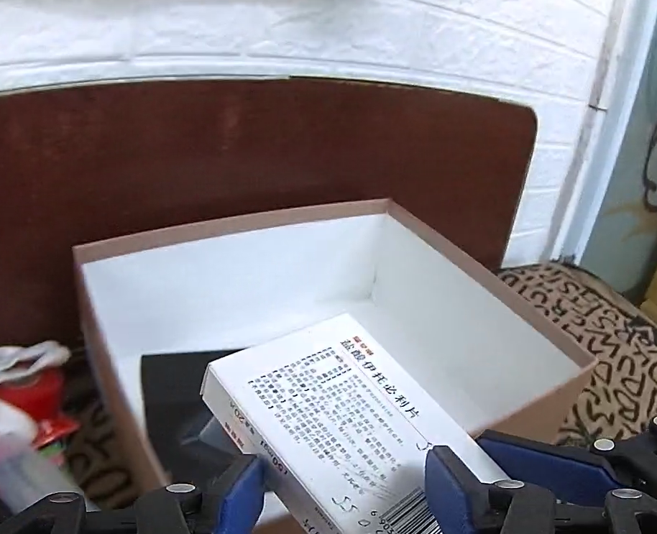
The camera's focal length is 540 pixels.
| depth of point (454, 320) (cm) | 48.1 |
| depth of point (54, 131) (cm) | 35.2 |
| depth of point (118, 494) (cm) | 33.2 |
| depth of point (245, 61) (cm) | 44.5 |
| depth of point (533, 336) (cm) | 40.3 |
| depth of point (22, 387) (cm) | 34.3 |
